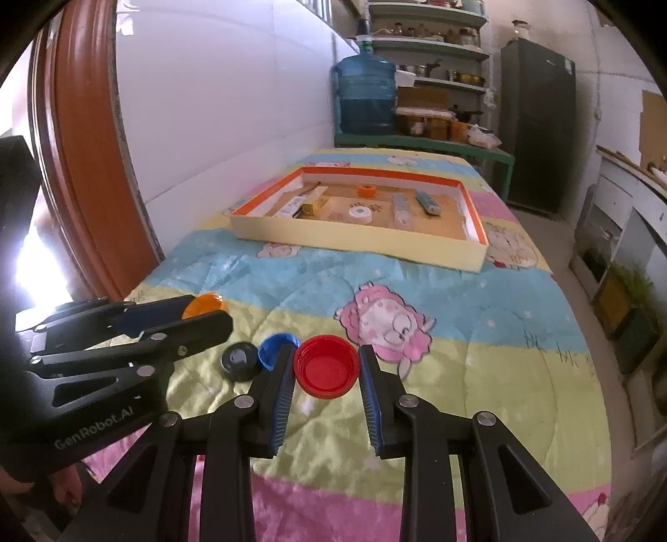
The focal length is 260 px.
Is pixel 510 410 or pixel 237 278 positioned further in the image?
pixel 237 278

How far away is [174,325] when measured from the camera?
0.104m

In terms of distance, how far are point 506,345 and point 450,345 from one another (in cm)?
5.2

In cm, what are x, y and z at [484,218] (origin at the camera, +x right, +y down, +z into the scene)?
(24.2, -10.4, 33.7)

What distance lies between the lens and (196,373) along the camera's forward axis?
0.169 metres

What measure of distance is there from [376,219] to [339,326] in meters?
0.183

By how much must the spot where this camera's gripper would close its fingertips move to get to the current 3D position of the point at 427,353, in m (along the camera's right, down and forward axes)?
(0.071, 0.013, 0.042)

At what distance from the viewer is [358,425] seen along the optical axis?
13.7 cm

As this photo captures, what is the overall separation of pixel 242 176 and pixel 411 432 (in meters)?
0.511

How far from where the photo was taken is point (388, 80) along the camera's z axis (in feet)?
2.698

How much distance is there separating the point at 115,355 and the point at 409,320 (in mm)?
192

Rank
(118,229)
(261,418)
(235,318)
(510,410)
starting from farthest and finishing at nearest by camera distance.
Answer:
(118,229)
(235,318)
(510,410)
(261,418)

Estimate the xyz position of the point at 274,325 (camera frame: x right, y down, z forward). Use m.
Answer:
(-0.044, 0.032, 0.203)

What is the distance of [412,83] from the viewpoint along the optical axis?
106.0 cm

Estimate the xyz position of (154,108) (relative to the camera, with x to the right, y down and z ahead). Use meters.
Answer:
(-0.235, -0.239, 0.222)

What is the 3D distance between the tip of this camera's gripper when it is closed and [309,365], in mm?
16

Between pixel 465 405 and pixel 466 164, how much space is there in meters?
0.734

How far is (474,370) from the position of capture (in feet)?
0.509

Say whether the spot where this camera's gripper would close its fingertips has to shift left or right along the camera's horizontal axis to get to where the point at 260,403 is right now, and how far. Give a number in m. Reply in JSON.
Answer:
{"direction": "left", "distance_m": 0.024}

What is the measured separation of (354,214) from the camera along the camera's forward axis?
1.042 feet

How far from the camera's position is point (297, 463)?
0.120 metres

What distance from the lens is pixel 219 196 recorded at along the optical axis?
15.99 inches

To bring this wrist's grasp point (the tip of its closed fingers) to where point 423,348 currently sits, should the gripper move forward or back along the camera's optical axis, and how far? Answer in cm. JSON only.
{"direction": "forward", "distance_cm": 4.7}

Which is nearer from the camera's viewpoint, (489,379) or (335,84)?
(489,379)

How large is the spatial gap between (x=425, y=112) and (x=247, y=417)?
123.4 centimetres

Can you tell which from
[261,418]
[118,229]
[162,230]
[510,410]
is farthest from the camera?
[162,230]

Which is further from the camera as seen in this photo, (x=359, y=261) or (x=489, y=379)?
(x=359, y=261)
